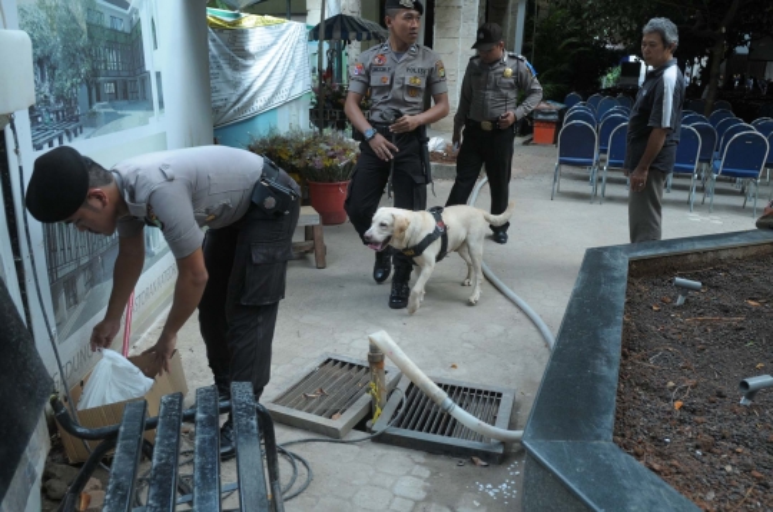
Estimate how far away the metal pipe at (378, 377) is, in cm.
294.5
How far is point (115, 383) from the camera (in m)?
2.453
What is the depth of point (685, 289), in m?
2.854
